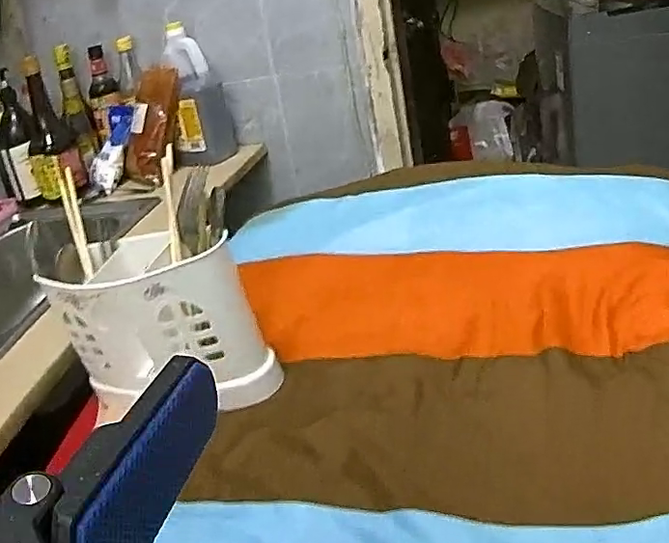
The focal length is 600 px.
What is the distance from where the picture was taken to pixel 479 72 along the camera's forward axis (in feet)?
6.611

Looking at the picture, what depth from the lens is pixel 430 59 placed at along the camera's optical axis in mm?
1724

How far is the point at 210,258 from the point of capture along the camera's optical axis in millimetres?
407

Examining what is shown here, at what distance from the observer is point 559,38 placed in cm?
124.7

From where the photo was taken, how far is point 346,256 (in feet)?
1.982

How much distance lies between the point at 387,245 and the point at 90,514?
0.540 meters

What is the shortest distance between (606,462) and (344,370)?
0.213 metres

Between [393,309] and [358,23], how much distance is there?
600 millimetres

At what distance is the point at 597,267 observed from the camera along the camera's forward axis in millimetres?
503

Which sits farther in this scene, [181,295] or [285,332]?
[285,332]

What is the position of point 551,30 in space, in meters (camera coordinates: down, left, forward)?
(-0.600, -0.529, 1.319)

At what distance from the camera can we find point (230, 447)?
0.409 metres

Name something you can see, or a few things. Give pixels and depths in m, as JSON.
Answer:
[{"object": "cloth", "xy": [505, 392], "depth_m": 0.398}]

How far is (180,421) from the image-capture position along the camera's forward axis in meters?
0.106

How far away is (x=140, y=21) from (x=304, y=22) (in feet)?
1.090

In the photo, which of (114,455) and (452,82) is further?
(452,82)

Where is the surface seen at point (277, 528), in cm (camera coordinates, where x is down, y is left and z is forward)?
(15.4, 4.0, 33.5)
